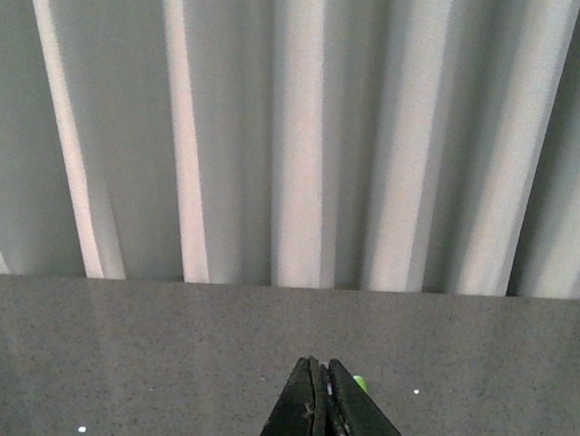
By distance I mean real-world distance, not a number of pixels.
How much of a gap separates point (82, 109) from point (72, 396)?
0.288 metres

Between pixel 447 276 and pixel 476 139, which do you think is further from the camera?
pixel 447 276

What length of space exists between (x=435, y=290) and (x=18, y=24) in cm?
56.0

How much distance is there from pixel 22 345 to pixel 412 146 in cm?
45.0

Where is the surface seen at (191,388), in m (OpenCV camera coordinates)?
(-0.091, 0.157, 0.477)

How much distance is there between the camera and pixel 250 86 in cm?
57.9

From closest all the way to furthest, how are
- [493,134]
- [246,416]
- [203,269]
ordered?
[246,416], [493,134], [203,269]

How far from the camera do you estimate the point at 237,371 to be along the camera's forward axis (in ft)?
1.648

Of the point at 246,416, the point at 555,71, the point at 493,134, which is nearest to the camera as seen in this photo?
the point at 246,416

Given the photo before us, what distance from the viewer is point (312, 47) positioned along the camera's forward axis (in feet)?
1.680

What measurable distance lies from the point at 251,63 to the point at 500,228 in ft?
1.054

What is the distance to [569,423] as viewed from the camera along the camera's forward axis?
1.477 feet

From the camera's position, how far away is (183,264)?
656 mm

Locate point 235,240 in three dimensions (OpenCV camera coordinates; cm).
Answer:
(-6.7, 2.8, 64.8)

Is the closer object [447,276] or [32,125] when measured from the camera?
[32,125]

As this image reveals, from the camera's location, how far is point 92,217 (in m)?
0.607

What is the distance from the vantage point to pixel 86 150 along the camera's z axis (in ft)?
1.867

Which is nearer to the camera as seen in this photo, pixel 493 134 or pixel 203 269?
pixel 493 134

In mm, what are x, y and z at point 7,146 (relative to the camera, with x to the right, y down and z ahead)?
(-318, -81, 587)

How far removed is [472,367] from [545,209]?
20.9cm

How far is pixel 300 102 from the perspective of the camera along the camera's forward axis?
54.2cm

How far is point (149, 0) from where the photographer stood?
20.95 inches

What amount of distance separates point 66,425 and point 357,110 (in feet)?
1.379
